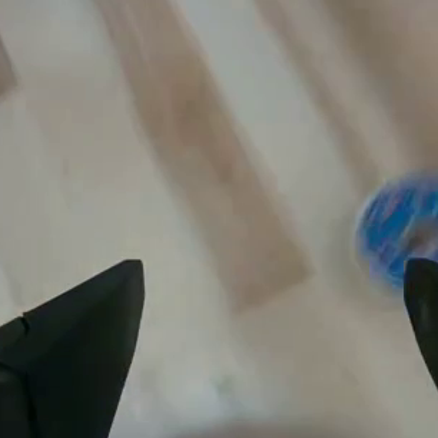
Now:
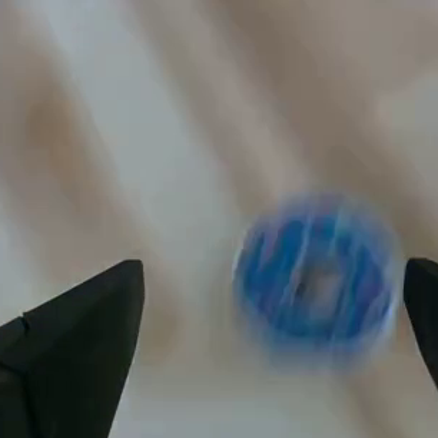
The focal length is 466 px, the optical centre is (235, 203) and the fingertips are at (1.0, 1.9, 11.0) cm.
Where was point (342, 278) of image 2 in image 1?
out of view
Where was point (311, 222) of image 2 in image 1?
[422, 192]
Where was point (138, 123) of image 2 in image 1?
[275, 116]
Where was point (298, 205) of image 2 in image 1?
[406, 180]
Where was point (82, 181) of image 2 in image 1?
[230, 159]
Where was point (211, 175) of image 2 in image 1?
[336, 155]
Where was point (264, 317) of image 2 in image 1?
[383, 264]
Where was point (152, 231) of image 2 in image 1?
[288, 197]
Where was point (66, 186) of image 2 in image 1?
[217, 164]
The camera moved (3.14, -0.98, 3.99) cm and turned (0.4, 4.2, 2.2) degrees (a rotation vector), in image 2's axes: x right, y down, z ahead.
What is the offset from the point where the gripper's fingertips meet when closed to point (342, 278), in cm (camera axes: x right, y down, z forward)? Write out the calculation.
Same point in image 1: out of view, so can't triangulate
Depth: about 11.5 cm
Right of the camera = (x - centre x) * depth / focal length = (342 - 235) * 11.5 / 466 = 2.6 cm
Down from the camera = (y - centre y) * depth / focal length = (278 - 203) * 11.5 / 466 = 1.9 cm
Offset = (right, down, depth) - fingertips = (2.6, 1.9, 11.5) - (1.0, 1.9, 11.0) = (1.6, 0.0, 0.5) cm
If I closed now, would that point be between the fingertips? maybe
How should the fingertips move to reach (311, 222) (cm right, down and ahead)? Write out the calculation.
Same point in image 1: (422, 192)
Lens distortion: small
With the camera's turn undone = (422, 192) rotated by (-0.4, -4.2, -2.2) degrees = (383, 189)
Shift in x = 383 - 311 = 72 px
Pixels from centre = 383 - 235 = 148 px
Depth = (focal length * move right - pixels from centre * move ahead) / shift = (466 * 3.14 - 148 * 3.99) / 72 = (1463.24 - 590.52) / 72 = 872.72 / 72 = 12.1 cm
Right of the camera = (x - centre x) * depth / focal length = (311 - 235) * 12.1 / 466 = 2.0 cm
Down from the camera = (y - centre y) * depth / focal length = (222 - 203) * 12.1 / 466 = 0.5 cm
Offset = (right, down, depth) - fingertips = (2.0, 0.5, 12.1) - (1.0, 1.9, 11.0) = (1.0, -1.4, 1.1) cm
If I closed now, would that point be between the fingertips? no
